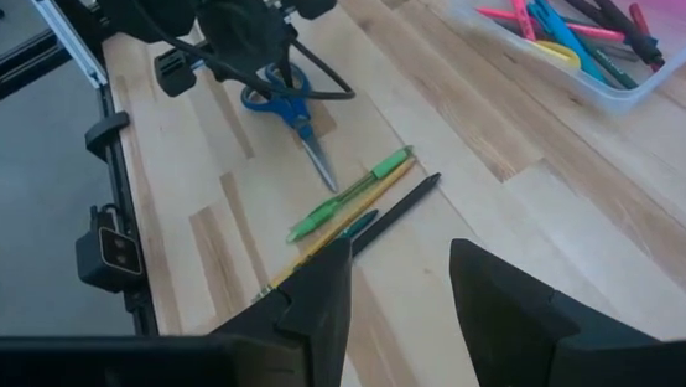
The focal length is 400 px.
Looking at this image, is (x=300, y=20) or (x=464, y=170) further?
(x=300, y=20)

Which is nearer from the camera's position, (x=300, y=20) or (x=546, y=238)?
(x=546, y=238)

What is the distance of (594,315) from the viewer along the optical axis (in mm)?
64

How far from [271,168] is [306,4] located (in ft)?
0.530

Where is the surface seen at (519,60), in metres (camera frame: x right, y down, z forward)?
(0.175, -0.132, 0.386)

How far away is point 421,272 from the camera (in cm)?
31.9

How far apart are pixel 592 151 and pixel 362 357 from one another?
0.249 meters

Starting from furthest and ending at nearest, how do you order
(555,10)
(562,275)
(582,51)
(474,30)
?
(474,30)
(555,10)
(582,51)
(562,275)

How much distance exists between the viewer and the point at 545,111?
35.3cm

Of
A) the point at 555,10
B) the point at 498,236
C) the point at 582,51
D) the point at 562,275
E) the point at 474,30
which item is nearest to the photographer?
the point at 562,275

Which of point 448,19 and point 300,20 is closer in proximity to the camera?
point 448,19

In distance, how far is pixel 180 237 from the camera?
16.08 inches

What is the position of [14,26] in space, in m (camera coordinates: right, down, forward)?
(-2.230, -1.133, 2.814)

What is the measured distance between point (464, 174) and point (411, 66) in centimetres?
14.6

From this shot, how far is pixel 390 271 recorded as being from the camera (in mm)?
327

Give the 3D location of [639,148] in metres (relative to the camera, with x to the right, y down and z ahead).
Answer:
(0.240, -0.037, 0.311)

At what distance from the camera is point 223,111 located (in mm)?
480

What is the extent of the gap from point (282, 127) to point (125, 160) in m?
0.202

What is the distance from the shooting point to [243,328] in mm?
62

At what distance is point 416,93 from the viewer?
405mm

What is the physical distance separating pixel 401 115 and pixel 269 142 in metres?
0.143

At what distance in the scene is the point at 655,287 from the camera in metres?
0.264

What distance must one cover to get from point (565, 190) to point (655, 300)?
98 mm
